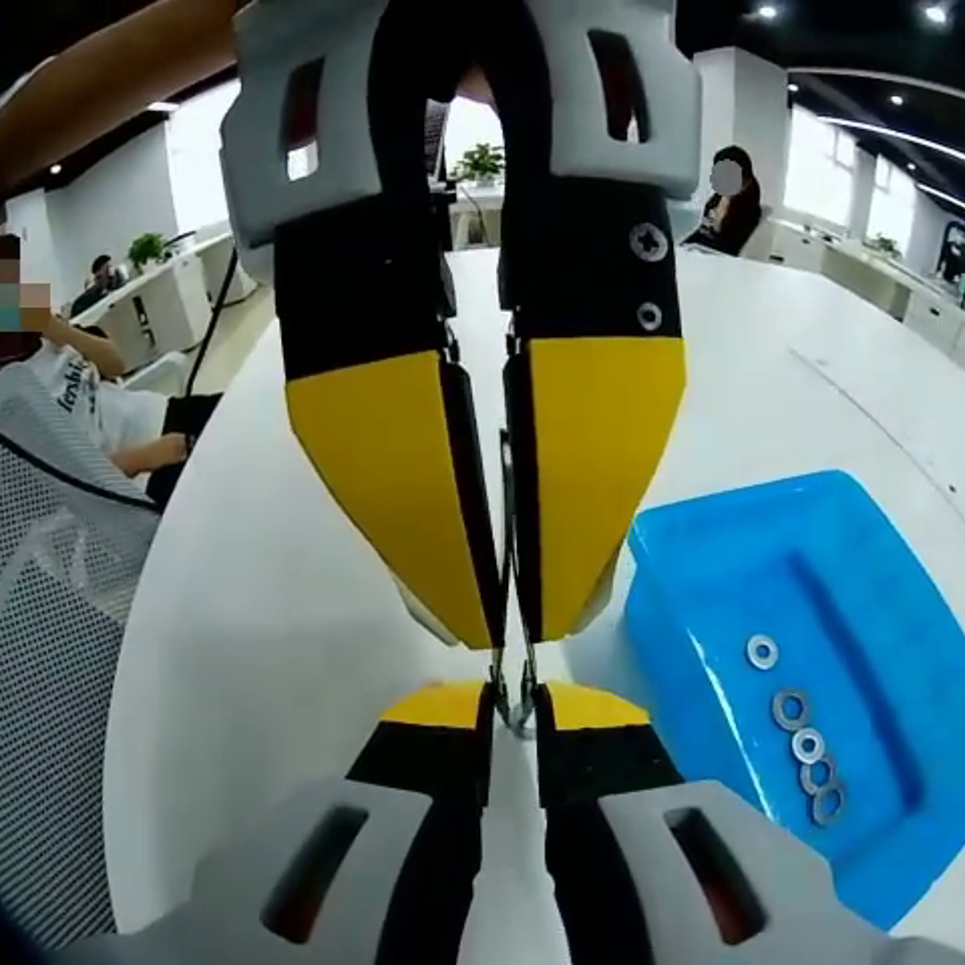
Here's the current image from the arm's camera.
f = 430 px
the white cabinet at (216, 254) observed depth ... 103 in
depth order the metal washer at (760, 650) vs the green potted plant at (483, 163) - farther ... the green potted plant
